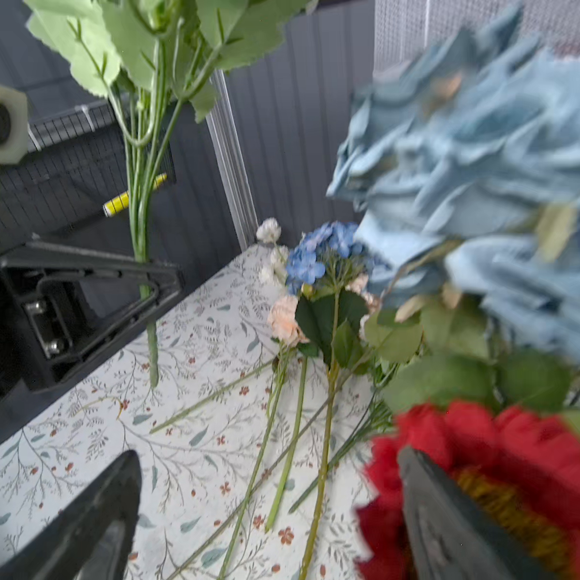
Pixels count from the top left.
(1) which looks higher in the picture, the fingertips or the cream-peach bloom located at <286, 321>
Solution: the cream-peach bloom located at <286, 321>
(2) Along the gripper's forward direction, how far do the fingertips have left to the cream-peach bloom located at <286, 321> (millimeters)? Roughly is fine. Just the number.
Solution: 372
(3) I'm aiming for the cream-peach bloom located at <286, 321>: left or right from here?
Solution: right
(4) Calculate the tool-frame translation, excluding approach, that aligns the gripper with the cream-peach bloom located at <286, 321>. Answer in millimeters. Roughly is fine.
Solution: right 11 / down 189
